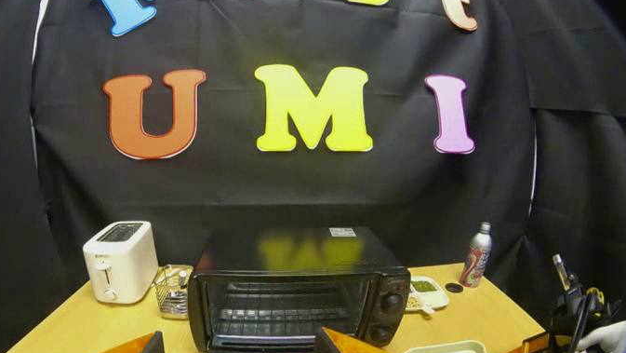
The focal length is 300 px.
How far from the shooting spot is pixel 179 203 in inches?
28.37

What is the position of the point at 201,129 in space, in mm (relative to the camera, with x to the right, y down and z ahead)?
(-285, -145, 731)

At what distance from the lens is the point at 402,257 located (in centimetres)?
84.8

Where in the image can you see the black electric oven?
(293, 290)

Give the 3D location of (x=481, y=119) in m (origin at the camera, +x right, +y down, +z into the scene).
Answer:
(0.576, -0.229, 0.871)

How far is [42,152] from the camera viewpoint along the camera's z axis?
0.606 metres

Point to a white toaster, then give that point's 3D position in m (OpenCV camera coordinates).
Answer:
(121, 262), at (-0.359, 0.181, 0.456)

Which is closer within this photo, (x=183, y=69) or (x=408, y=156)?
(x=183, y=69)

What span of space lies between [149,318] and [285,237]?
1.061 feet

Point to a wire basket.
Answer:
(174,291)

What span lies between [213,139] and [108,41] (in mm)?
503

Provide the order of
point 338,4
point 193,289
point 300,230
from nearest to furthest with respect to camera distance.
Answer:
point 193,289 → point 300,230 → point 338,4

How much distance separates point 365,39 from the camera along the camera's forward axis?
830mm

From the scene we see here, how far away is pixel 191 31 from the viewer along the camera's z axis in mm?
713

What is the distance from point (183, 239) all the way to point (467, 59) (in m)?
1.121

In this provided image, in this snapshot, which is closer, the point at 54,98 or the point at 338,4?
the point at 54,98

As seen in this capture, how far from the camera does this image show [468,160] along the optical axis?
0.872 metres

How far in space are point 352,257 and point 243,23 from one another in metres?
0.755

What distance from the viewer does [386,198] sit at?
82.6 centimetres

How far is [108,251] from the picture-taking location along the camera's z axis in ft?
1.464
